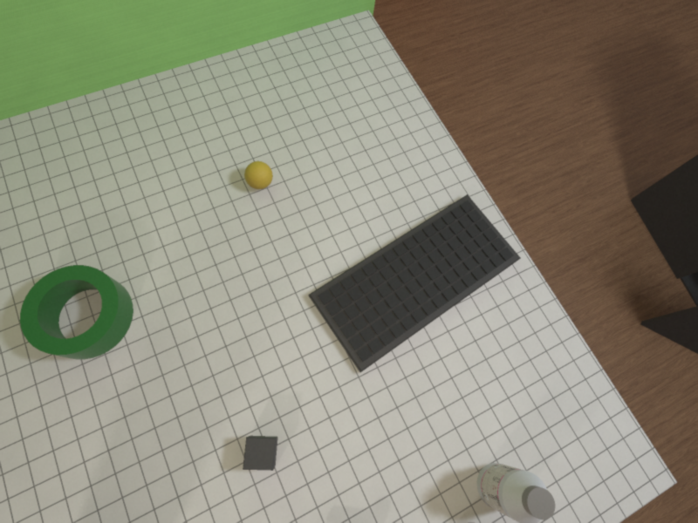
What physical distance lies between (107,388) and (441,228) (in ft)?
1.68

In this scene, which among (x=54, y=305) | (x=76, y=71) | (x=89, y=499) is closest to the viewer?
(x=89, y=499)

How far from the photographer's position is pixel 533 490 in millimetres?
445

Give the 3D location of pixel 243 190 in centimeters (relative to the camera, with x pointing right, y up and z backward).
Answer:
(-16.4, 11.1, -65.8)

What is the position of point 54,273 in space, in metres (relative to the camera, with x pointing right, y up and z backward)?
(-0.380, -0.015, -0.544)

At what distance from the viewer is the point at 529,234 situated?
1.57 metres

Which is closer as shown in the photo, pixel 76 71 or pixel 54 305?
pixel 54 305

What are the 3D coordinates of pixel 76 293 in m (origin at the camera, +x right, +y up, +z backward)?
(-0.376, -0.044, -0.582)

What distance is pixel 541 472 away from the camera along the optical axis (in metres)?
0.56

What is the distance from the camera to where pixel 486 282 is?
0.63m

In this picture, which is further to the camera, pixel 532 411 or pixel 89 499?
pixel 532 411

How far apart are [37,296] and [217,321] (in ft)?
0.72

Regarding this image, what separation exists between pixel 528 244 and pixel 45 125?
1.45 meters

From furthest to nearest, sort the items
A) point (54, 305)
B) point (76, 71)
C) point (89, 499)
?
point (76, 71), point (54, 305), point (89, 499)

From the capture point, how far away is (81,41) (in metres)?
0.61

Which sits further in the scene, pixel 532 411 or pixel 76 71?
pixel 76 71

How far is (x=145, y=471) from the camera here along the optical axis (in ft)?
1.71

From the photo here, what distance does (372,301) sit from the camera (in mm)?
598

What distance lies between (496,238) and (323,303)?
285 mm

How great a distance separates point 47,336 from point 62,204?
215mm

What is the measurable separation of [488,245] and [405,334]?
0.627ft

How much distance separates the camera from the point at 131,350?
565 mm

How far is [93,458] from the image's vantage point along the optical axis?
52.0cm
